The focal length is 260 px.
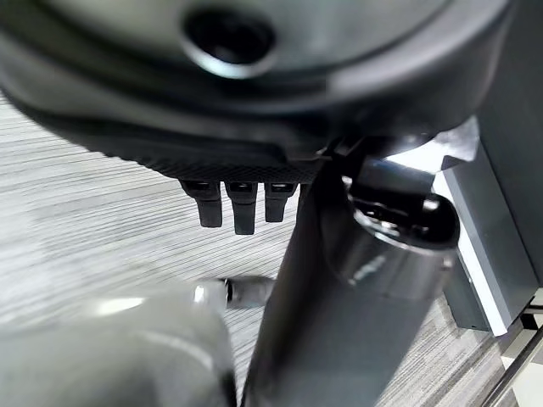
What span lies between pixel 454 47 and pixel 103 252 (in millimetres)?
616

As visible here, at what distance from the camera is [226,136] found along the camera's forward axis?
0.205 ft

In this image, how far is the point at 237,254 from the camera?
1.975 feet

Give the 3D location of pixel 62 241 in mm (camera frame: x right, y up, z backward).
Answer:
(-423, -53, -492)

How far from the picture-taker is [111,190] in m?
0.536

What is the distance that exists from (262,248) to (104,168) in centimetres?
38.0

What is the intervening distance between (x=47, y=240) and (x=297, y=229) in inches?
23.93

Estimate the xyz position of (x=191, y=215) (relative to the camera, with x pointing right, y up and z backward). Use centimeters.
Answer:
(-20.7, -0.5, -57.8)

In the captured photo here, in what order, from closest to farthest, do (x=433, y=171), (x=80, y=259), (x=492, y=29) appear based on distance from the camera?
1. (x=492, y=29)
2. (x=433, y=171)
3. (x=80, y=259)

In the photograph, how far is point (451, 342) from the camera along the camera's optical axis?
2.655ft

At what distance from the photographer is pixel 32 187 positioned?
0.487m

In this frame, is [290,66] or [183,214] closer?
[290,66]

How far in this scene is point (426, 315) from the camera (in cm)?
6.6

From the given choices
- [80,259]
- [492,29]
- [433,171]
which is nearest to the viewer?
[492,29]

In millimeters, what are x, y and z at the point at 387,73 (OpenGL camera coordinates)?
(19, 26, -48)

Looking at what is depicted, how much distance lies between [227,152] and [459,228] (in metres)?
0.062

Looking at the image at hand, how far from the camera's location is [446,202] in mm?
67

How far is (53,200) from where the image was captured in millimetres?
496

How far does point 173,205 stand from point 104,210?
12.9cm

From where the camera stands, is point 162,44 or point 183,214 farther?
point 183,214

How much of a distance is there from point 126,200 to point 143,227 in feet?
0.220

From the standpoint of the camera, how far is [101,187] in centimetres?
53.0
